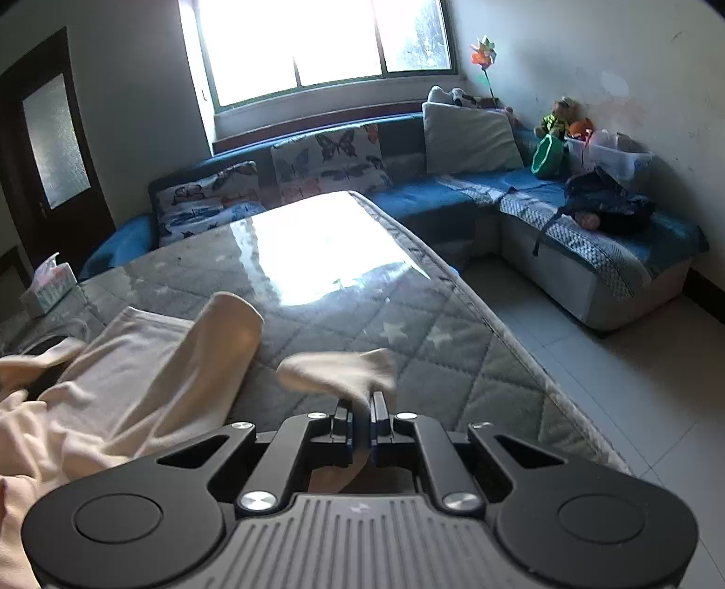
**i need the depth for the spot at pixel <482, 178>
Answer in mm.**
Approx. 1759mm.

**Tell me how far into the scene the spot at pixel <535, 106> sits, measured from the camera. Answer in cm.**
Approx. 188.5cm.

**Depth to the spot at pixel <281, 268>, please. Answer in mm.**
Approx. 418mm.

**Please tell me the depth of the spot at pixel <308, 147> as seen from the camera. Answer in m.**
Approx. 1.787m.

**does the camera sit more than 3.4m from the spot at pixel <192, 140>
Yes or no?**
No.

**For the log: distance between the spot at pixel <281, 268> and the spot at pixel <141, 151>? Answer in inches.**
Approx. 78.0in.

